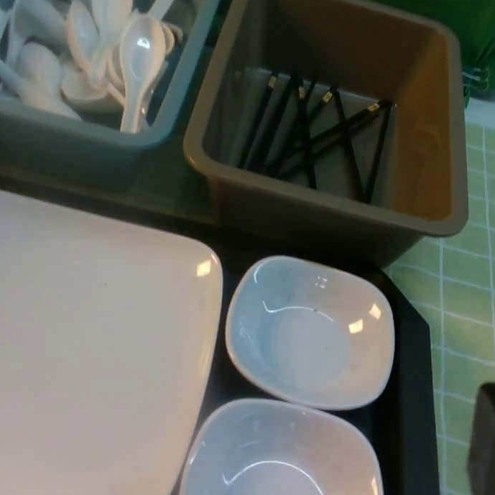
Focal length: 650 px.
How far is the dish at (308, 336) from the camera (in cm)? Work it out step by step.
Physical size: about 12.5 cm
Edges: (228, 311), (392, 358)
Size in pixels = sqrt((392 - 228)^2 + (358 - 311)^2) = 171 px
Depth = focal length * physical size / size in pixels = 650 * 12.5 / 171 = 47.5 cm
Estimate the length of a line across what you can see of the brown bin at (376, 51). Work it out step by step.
Physical size: about 22.8 cm
Edges: (201, 88), (465, 156)
Size in pixels = sqrt((465 - 201)^2 + (156 - 88)^2) = 273 px
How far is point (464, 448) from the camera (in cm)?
48.4
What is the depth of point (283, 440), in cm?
43.6
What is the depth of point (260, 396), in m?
0.469
